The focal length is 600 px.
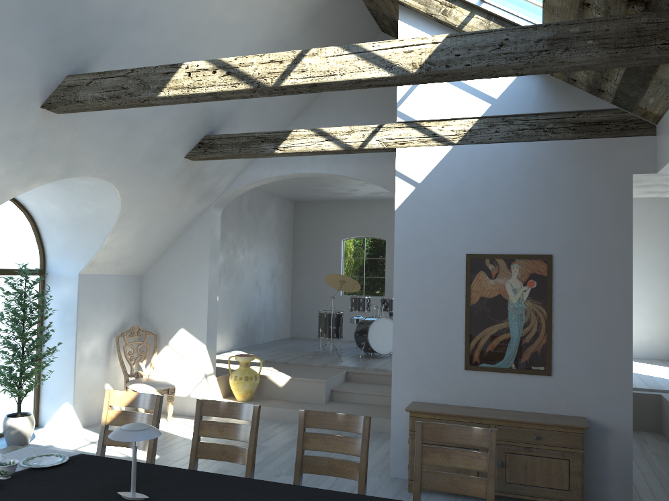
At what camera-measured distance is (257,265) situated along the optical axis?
11.3 metres

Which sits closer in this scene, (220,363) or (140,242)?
(140,242)

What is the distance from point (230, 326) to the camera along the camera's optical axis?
10.4m

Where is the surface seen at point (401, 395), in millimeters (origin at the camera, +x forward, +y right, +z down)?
(5550, 619, 1354)

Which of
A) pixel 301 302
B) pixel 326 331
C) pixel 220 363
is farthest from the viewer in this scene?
pixel 301 302

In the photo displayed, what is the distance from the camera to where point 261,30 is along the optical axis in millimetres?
5609

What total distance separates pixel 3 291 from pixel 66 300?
81 cm

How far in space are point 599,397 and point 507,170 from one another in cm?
208

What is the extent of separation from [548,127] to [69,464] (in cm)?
451

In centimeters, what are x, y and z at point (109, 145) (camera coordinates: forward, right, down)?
(548, -207, -97)

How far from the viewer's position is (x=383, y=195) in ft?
38.3

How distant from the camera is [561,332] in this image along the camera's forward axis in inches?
202

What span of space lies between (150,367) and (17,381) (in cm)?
171

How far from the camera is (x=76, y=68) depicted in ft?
14.8

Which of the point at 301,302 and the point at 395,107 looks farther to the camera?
the point at 301,302

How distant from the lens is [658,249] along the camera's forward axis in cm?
1066

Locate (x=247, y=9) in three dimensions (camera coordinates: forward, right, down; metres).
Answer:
(5.24, -0.77, -2.13)

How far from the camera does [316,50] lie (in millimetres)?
3860

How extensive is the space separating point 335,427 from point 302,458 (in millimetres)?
281

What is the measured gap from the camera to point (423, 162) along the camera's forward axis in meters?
5.59

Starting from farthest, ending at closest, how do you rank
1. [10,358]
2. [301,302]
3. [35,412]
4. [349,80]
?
[301,302] → [35,412] → [10,358] → [349,80]

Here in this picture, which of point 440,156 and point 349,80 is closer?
point 349,80

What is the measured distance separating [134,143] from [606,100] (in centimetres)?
428
